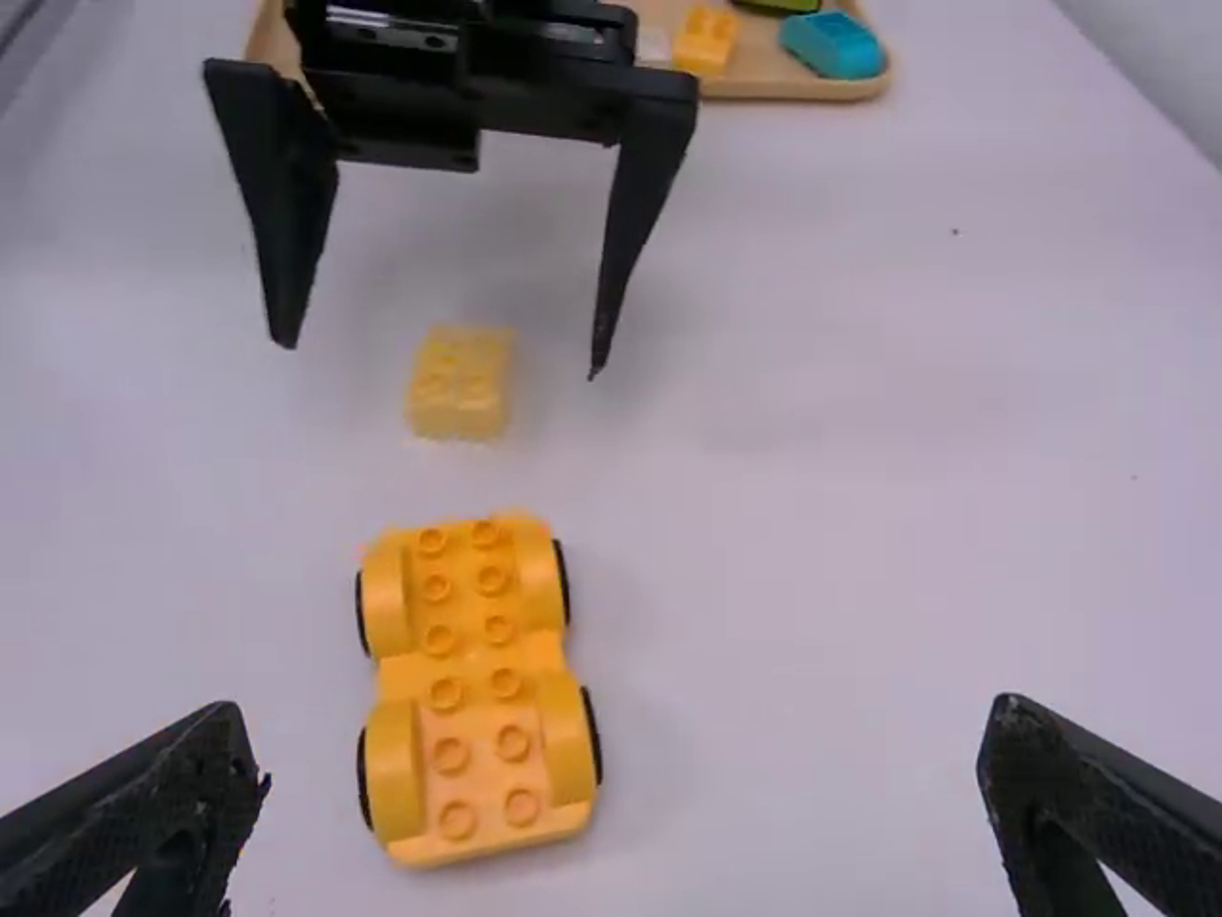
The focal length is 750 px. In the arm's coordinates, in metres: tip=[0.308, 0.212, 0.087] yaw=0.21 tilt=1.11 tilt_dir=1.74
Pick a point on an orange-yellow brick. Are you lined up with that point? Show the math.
Orange-yellow brick: pixel (705, 37)
Where the gripper would land if lowered straight down: (587, 894)
Offset right in the image ≈ 0.060 m
Offset up in the image ≈ 0.436 m
Image right, in the arm's axes = (cos(yaw), sin(yaw)) = (cos(0.21), sin(0.21)) = (0.978, 0.208)
Image up, in the arm's axes = (-sin(yaw), cos(yaw)) = (-0.208, 0.978)
Move = offset right × image right + offset up × image up = 0.060 × (0.978, 0.208) + 0.436 × (-0.208, 0.978) = (-0.032, 0.439) m
New position = tip + move = (0.308, 0.212) + (-0.032, 0.439) = (0.276, 0.651) m
Distance to move = √((-0.032)² + 0.439²) = 0.440 m
Lined up (within 0.02 m)? 0.440 ≥ 0.02, so no
